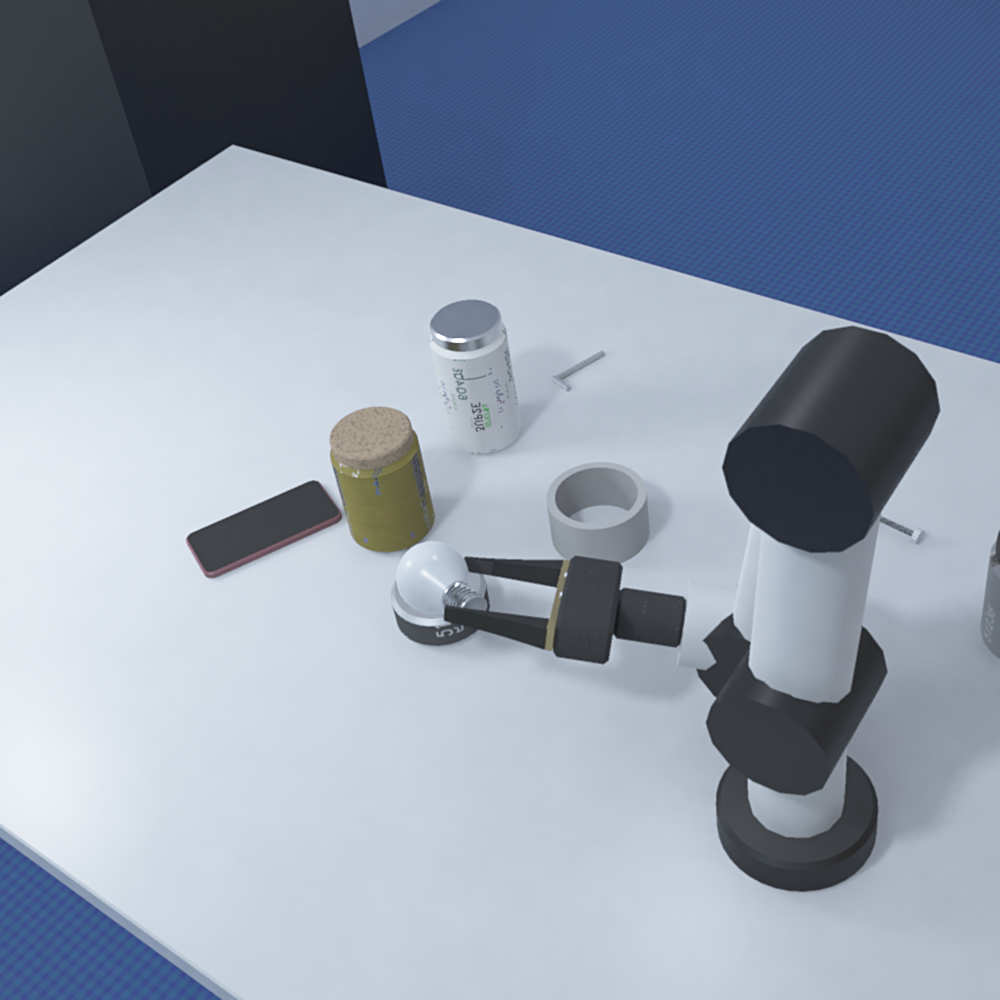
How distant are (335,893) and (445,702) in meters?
0.195

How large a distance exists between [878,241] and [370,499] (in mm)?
2073

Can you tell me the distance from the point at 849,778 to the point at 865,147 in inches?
102.38

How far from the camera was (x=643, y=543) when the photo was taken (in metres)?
1.319

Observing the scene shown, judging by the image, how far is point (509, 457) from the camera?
56.77 inches

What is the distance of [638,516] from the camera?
4.238 ft

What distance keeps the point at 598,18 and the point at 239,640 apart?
3.207 meters

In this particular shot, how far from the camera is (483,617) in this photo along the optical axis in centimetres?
108.9

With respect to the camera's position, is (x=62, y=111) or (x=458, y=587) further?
(x=62, y=111)

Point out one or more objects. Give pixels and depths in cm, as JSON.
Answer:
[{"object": "hex key", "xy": [574, 369], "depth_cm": 152.8}, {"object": "bolt", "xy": [914, 535], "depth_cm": 127.2}]

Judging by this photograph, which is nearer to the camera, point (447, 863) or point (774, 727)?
point (774, 727)

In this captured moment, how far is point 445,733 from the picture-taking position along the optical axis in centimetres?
119.0

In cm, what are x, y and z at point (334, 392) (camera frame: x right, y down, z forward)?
(-17.9, -11.6, 156.1)

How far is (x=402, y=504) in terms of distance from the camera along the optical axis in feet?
4.334

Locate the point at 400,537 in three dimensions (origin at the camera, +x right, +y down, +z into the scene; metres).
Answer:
(-0.093, 0.035, 1.343)

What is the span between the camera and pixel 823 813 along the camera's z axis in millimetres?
1018

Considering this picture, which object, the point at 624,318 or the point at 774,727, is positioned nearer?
the point at 774,727

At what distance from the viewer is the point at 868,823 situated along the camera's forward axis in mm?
1033
